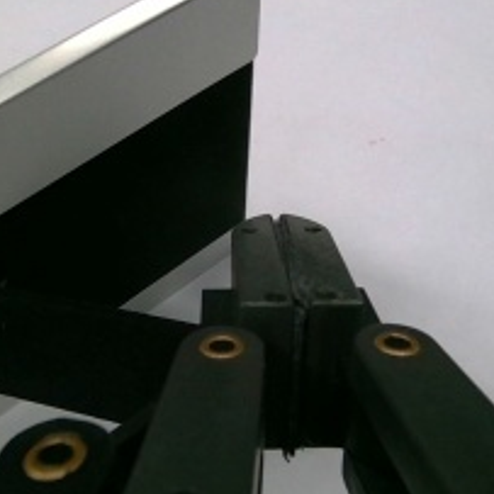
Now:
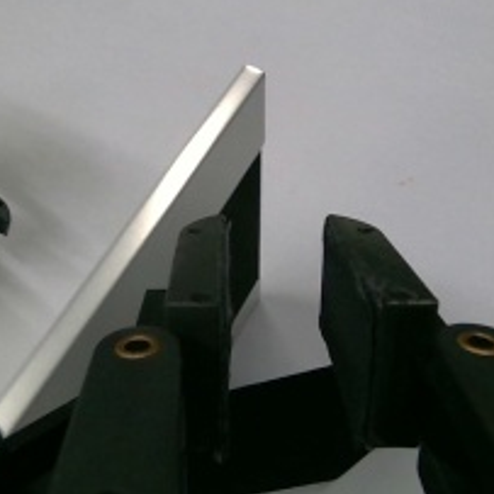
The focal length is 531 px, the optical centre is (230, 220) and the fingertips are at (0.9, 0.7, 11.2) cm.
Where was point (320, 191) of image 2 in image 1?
[287, 139]
